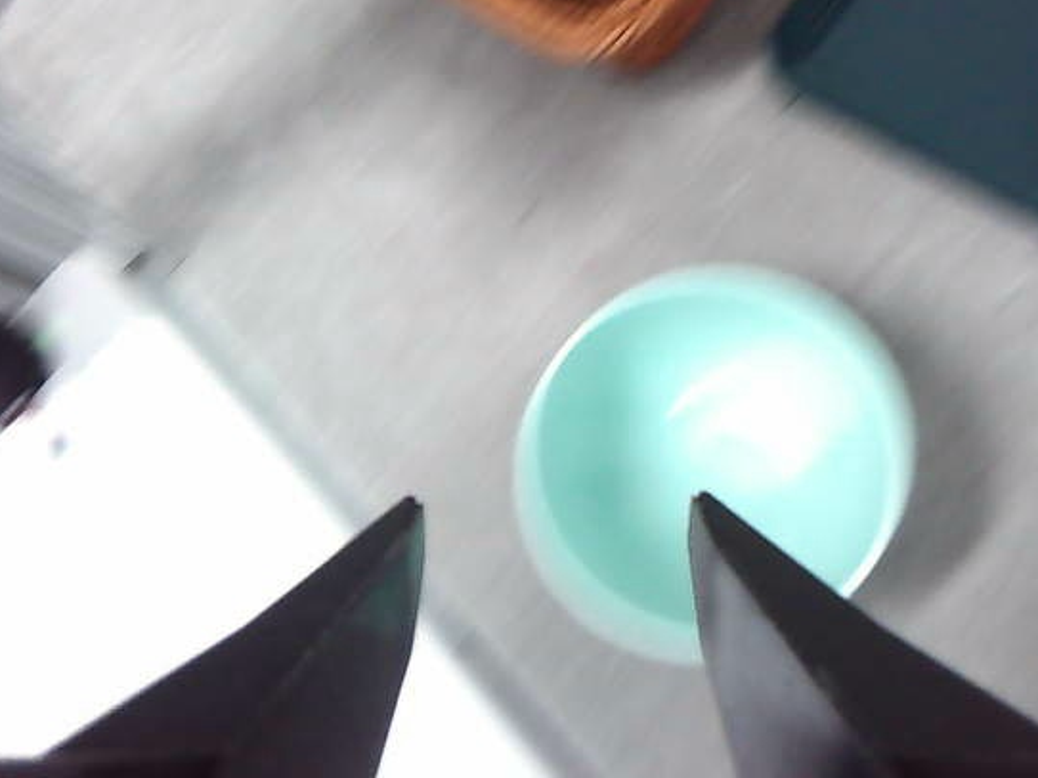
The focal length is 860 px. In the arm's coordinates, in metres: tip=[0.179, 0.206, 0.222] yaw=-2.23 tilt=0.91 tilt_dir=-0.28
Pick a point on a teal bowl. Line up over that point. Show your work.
Teal bowl: at (735, 385)
Going straight down, the gripper lands at: (810, 648)
Gap right in the image ≈ -0.015 m
Gap up in the image ≈ 0.093 m
Image right, in the arm's axes = (cos(yaw), sin(yaw)) = (cos(-2.23), sin(-2.23)) = (-0.612, -0.790)
Image up, in the arm's axes = (-sin(yaw), cos(yaw)) = (0.790, -0.612)
Move = gap right * image right + gap up * image up = -0.015 * (-0.612, -0.790) + 0.093 * (0.790, -0.612) = (0.083, -0.045) m
Goal = tip + move = (0.179, 0.206) + (0.083, -0.045) = (0.262, 0.161) m
Length of the move = sqrt(0.083^2 + (-0.045)^2) = 0.094 m
Already lined up (within 0.02 m)? 0.094 >= 0.02, so no
